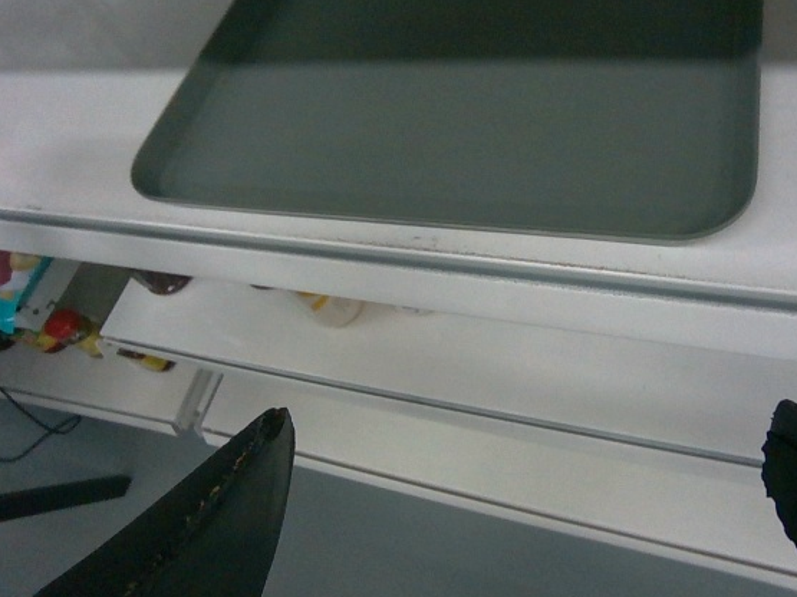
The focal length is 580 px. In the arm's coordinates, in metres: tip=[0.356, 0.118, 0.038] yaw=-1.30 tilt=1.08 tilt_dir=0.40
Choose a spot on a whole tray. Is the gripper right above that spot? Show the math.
Whole tray: pixel (473, 91)
Where the gripper would land: (577, 537)
Offset right in the picture ≈ -0.041 m
Offset up in the picture ≈ 0.245 m
Picture right, in the arm's axes = (cos(yaw), sin(yaw)) = (cos(-1.30), sin(-1.30)) = (0.267, -0.964)
Picture up, in the arm's axes = (-sin(yaw), cos(yaw)) = (0.964, 0.267)
Move = offset right × picture right + offset up × picture up = -0.041 × (0.267, -0.964) + 0.245 × (0.964, 0.267) = (0.225, 0.105) m
Goal = tip + move = (0.356, 0.118) + (0.225, 0.105) = (0.581, 0.223) m
Length of the move = √(0.225² + 0.105²) = 0.248 m
Lined up (within 0.02 m)? 0.248 ≥ 0.02, so no
